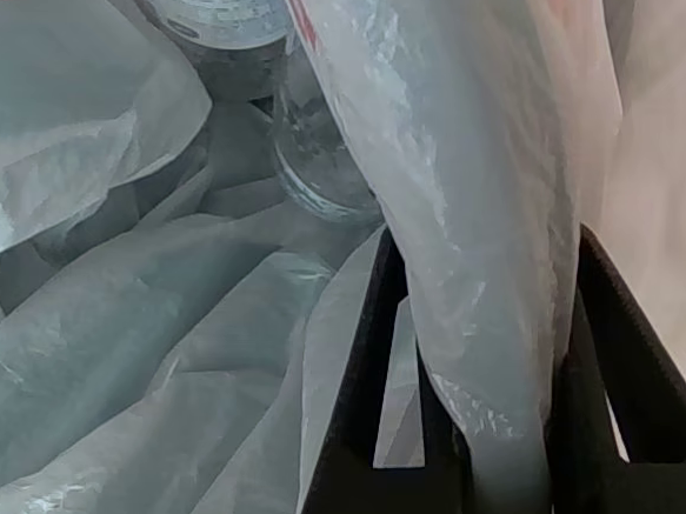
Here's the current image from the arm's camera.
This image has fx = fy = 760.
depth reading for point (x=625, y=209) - 398mm
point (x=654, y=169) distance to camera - 385mm
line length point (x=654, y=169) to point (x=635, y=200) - 19mm
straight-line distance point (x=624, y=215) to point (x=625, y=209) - 3mm
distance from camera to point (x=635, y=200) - 394mm
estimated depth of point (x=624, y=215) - 399mm
